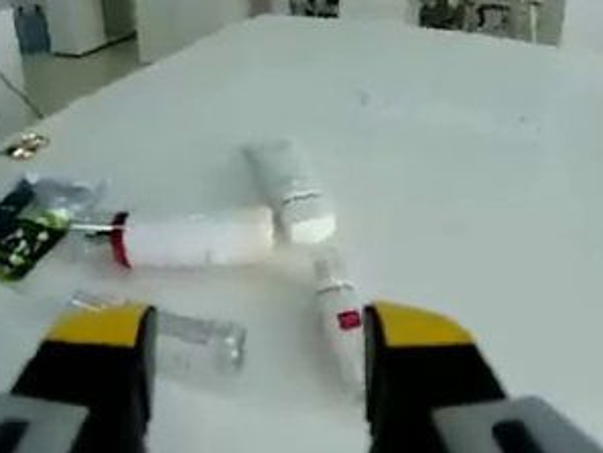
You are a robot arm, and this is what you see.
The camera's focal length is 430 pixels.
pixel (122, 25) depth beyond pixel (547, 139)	297.2 cm.
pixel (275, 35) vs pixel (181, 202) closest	Pixel (181, 202).
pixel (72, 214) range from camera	37.9 cm.
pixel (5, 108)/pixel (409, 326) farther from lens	Pixel (5, 108).
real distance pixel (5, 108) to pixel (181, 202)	196.6 cm.
